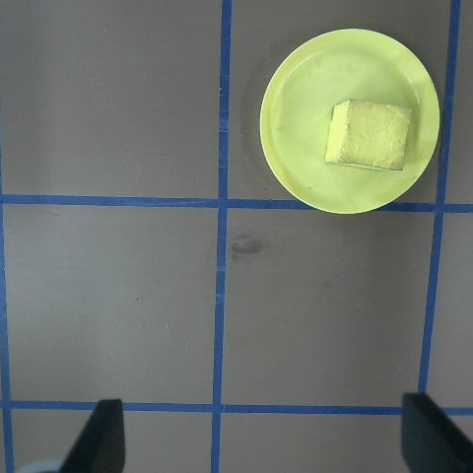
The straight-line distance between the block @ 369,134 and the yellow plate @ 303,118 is 82 millimetres.
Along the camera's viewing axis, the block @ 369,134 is 426 millimetres out.
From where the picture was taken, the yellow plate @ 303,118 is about 481 millimetres away.
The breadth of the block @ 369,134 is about 78 millimetres.
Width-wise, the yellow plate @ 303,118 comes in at 186 millimetres.
